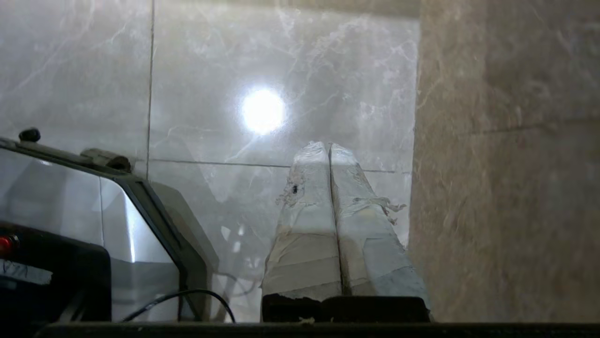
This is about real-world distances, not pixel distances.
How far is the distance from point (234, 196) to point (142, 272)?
0.859 ft

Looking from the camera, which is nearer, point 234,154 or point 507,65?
point 507,65

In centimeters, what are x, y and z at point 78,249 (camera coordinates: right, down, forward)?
(-29.0, 10.2, 38.9)

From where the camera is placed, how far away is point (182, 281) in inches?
17.12

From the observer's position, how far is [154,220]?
1.360 feet

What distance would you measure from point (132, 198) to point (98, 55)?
0.390m

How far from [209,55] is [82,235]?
1.354 ft

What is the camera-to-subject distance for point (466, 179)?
48.2cm

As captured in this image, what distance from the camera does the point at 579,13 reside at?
0.309 metres

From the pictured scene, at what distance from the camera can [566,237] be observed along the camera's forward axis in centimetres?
31.5

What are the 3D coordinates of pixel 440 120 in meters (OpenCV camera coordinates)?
(0.260, -0.095, 0.563)

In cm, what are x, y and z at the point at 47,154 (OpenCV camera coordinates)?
(-33.2, -2.3, 39.0)

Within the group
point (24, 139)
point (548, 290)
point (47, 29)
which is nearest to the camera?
point (548, 290)

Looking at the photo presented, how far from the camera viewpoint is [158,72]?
617 millimetres

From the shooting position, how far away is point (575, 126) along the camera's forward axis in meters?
0.307

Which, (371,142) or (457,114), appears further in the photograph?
(371,142)

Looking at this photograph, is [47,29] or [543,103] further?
[47,29]

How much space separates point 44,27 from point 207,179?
1.438 feet

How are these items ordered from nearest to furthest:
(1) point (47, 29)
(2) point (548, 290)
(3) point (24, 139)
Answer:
(2) point (548, 290), (3) point (24, 139), (1) point (47, 29)

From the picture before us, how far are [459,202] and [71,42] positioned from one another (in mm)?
793

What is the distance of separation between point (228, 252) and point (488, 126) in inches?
21.00

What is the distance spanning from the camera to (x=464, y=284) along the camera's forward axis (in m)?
0.485

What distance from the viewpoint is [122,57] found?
61.0 centimetres
